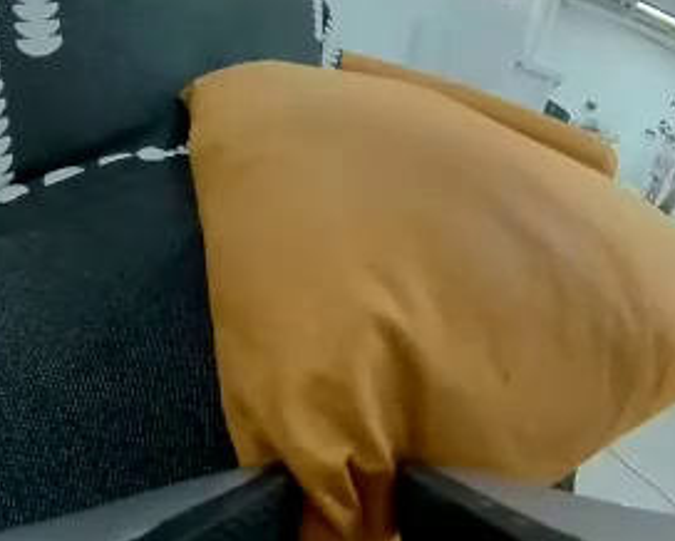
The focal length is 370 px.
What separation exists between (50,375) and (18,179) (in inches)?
11.47

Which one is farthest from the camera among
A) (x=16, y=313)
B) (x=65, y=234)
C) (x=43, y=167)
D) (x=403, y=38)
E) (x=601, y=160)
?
(x=403, y=38)

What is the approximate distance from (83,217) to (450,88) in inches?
24.86

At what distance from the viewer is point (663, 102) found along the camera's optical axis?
5.03m

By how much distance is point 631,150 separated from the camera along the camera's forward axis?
18.449 feet

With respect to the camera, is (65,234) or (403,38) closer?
(65,234)

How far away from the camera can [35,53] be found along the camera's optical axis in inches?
11.88

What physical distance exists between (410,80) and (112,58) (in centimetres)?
51.5

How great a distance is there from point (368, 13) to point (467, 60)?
0.41m

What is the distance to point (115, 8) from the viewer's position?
1.180ft

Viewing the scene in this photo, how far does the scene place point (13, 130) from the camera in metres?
0.31

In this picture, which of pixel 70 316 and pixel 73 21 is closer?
pixel 70 316

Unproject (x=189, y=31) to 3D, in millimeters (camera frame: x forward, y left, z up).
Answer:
(455, 205, 334)

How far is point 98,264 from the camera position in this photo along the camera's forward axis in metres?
0.26

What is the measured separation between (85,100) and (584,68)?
7.62m

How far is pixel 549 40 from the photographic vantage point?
548.0 cm

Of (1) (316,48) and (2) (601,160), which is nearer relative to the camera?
(2) (601,160)

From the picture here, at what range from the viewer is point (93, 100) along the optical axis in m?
0.38

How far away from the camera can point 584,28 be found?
516.6 cm

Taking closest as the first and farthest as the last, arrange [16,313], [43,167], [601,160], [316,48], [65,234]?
[16,313], [65,234], [43,167], [601,160], [316,48]

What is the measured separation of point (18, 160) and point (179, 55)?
250mm

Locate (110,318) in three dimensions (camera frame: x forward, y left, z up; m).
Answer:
(0.220, 0.146, -0.030)

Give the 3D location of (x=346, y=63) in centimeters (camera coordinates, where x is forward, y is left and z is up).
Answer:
(72.8, -1.7, 43.2)
